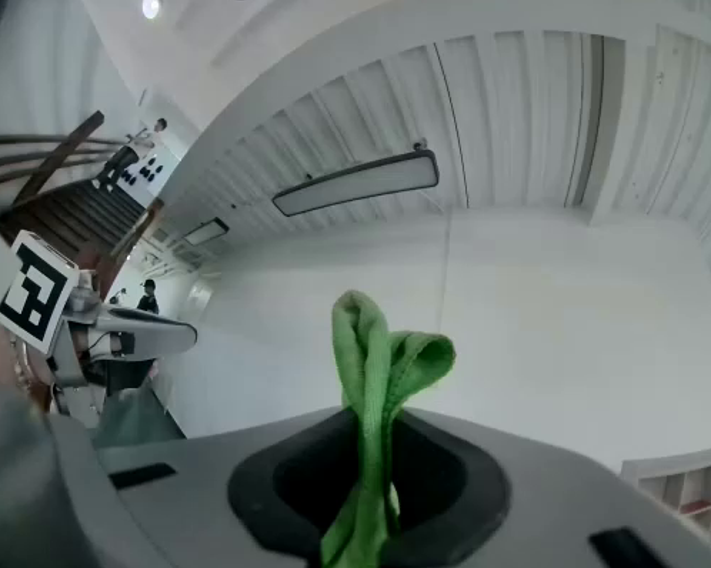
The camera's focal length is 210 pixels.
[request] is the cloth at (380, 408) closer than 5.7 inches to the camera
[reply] Yes
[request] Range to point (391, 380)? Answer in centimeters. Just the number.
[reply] 9.5
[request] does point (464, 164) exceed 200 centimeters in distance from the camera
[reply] No
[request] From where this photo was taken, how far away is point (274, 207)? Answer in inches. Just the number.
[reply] 87.6
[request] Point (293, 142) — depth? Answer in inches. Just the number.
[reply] 58.7
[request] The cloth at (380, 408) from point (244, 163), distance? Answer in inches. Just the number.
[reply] 90.3
